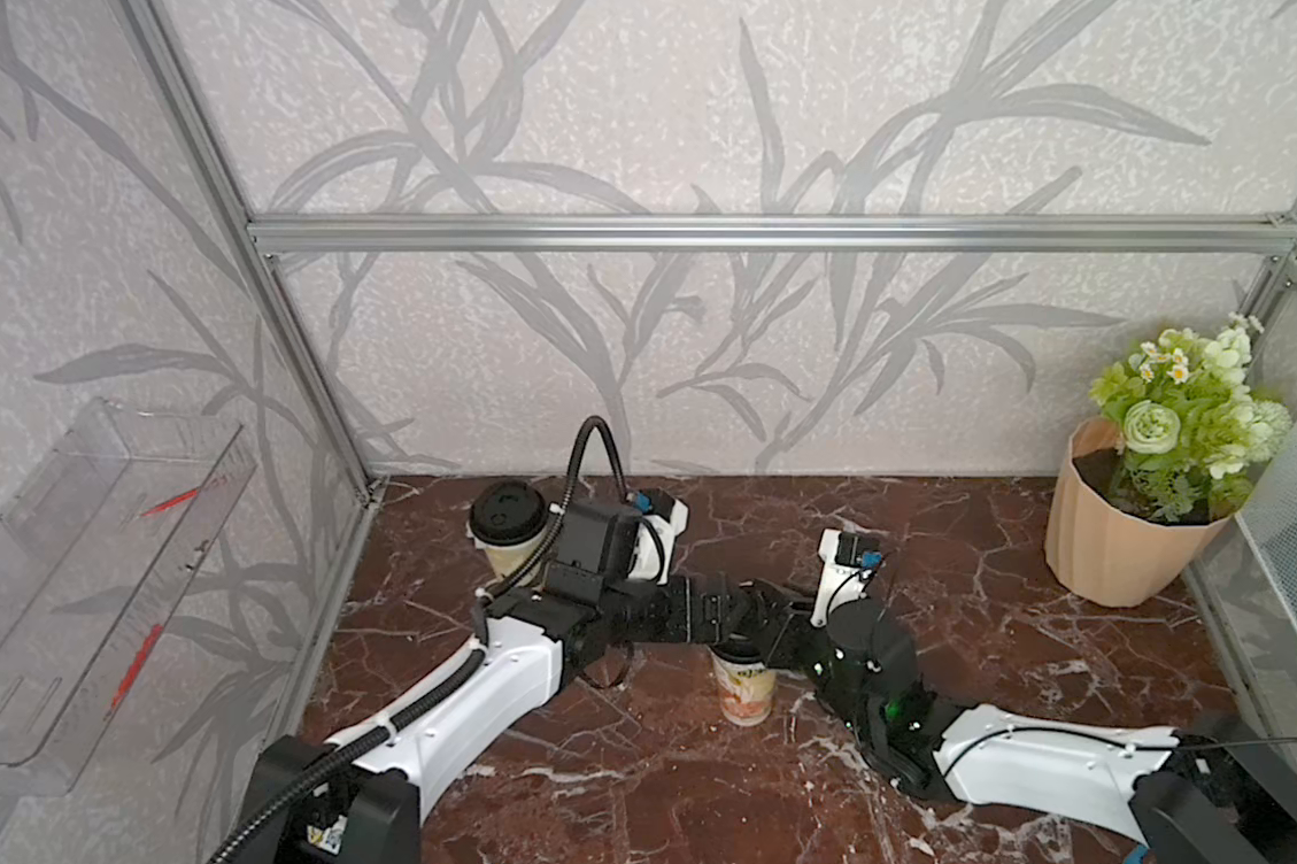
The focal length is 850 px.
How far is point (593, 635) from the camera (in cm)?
66.5
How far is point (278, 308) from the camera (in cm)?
101.2
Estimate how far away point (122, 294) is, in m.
0.797
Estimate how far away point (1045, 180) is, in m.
0.943
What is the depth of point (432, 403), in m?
1.168
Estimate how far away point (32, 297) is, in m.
0.694
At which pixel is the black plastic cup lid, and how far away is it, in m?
(500, 513), 0.940 m
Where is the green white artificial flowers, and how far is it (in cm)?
(1188, 415), 88.6 cm
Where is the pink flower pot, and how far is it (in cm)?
(1113, 553), 99.4 cm
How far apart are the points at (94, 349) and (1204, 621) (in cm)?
127.3
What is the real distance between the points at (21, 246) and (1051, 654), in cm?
110.4
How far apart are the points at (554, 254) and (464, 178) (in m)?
0.127
